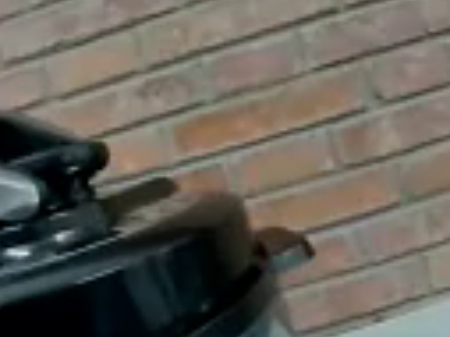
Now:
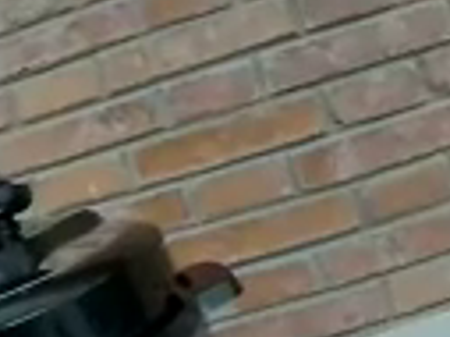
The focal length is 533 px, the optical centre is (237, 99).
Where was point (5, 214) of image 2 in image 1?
[81, 172]
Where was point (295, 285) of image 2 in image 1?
[337, 260]
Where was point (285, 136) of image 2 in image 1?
[325, 111]
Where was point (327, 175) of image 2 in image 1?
[368, 150]
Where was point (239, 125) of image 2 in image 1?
[279, 100]
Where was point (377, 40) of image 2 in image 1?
[417, 16]
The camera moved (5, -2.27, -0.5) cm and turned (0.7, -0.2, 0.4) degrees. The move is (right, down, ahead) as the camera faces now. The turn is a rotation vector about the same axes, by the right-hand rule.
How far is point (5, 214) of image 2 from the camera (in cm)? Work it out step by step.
Same point in image 1: (81, 172)
Lens distortion: too large to triangulate
Estimated depth ≈ 32.9 cm
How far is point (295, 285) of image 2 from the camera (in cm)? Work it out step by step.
Same point in image 1: (337, 260)
Lens distortion: too large to triangulate
Estimated depth ≈ 61.2 cm
